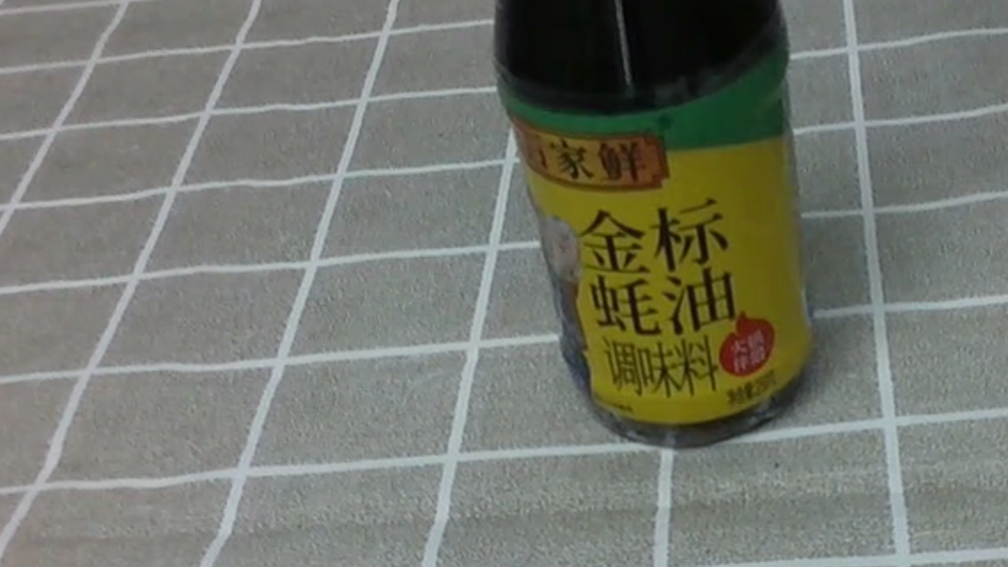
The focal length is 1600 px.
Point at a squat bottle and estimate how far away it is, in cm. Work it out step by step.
Position in the image: (652, 128)
Opposite edges: (509, 118), (785, 95)
Apparent size = √((785 − 509)² + (118 − 95)²) = 277 px
Actual size ≈ 5.3 cm
Distance = focal length × actual size ÷ apparent size = 1600 × 5.3 ÷ 277 = 30.6 cm
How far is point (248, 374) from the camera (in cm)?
38.4
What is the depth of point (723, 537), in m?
0.32
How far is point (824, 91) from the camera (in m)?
0.44
